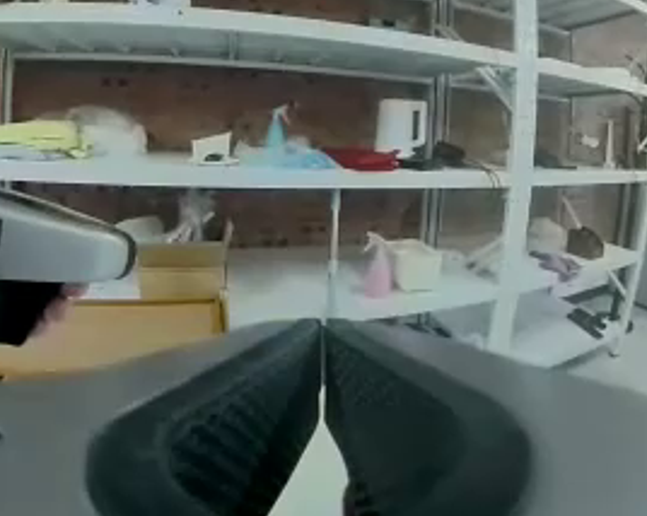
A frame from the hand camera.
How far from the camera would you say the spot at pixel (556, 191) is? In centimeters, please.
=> About 200.4 centimeters.
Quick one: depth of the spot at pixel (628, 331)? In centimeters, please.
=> 193.8 centimeters from the camera.
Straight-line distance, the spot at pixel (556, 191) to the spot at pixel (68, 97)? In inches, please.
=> 103.6 inches or so.
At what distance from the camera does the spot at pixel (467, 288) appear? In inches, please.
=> 51.3 inches, roughly.
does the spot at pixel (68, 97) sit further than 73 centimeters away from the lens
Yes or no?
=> yes
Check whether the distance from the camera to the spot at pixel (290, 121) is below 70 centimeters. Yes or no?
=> no
